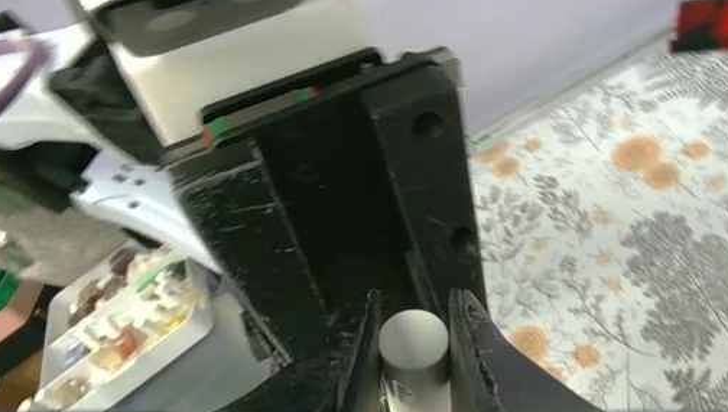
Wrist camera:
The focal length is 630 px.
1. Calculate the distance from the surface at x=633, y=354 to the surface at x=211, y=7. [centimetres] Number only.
45.2
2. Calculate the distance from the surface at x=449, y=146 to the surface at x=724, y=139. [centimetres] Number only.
49.9
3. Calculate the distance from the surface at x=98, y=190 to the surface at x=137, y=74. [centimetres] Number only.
35.9
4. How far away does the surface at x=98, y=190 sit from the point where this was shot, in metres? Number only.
0.481
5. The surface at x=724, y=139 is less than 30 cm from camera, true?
no
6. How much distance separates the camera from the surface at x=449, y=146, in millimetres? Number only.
154
